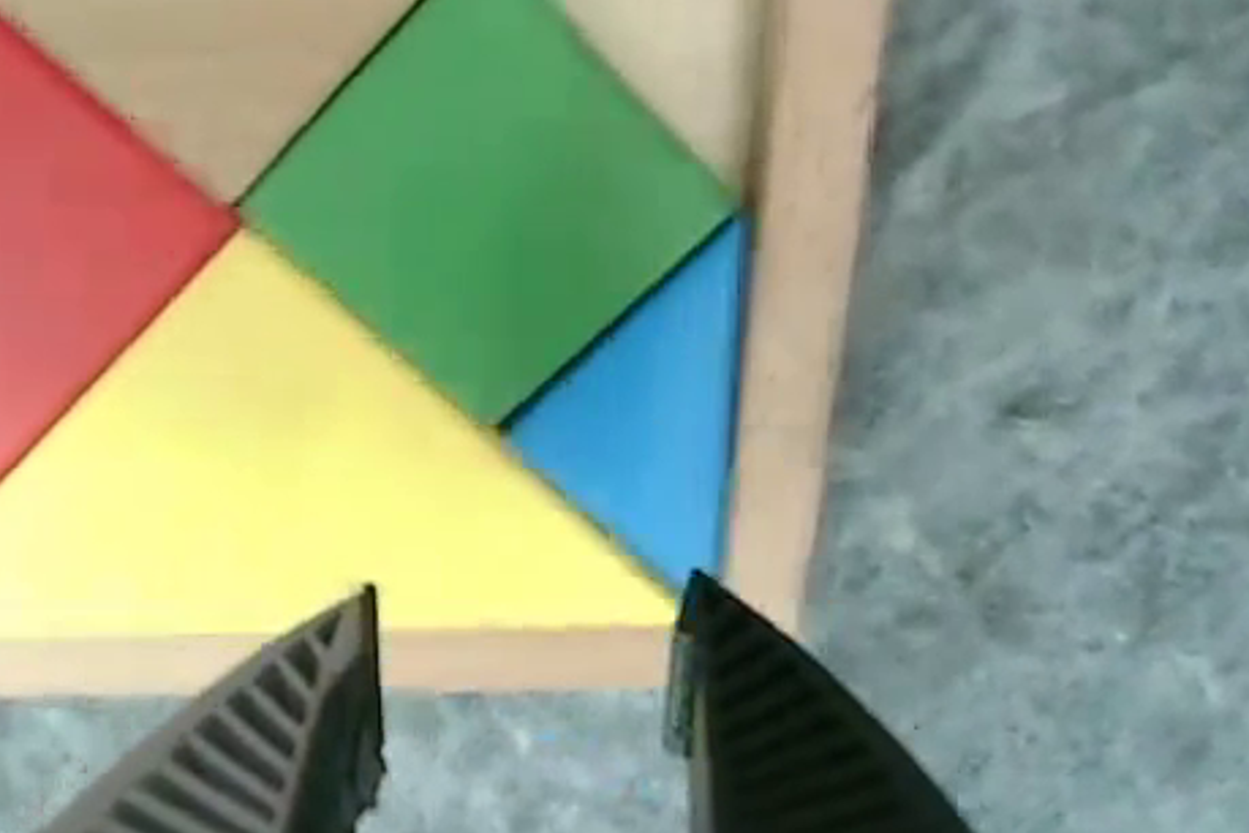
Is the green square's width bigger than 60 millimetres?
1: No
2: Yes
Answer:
1
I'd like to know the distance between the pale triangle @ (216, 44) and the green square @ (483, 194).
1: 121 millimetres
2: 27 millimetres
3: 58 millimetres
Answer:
2
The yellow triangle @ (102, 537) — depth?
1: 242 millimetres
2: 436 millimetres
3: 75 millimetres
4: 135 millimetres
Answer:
4
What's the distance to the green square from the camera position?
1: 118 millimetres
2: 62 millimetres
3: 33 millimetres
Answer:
1
